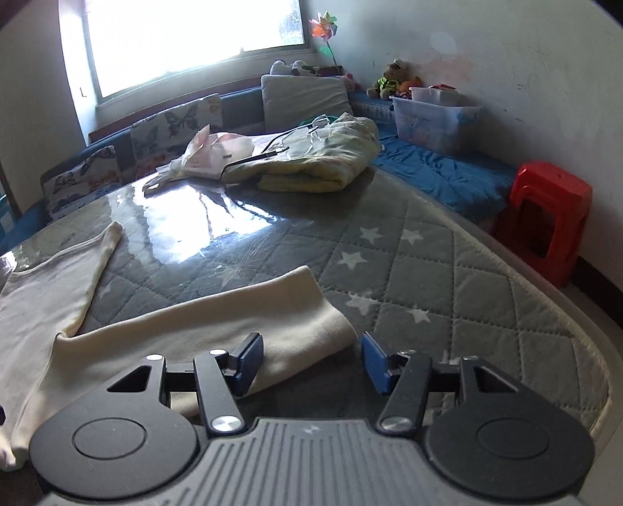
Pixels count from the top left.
### camera distance: the point at <345, 234> less than the point at <227, 188>?
Yep.

### How far away from the viewer does the point at <350, 382> sit?
~0.153 m.

### How far off is the point at <263, 44> from whoever took this picture?
~2.152 m.

### Kindly provide the distance between the point at <283, 346> and the point at <263, 44>.
~3.017 m.

### Please give distance of the point at <227, 188> from the point at <531, 314>.
~0.389 m.

### What's the depth to the point at <534, 318>?
~0.161 m.

### need distance the point at <345, 234> to the point at <534, 318>
~0.179 m.

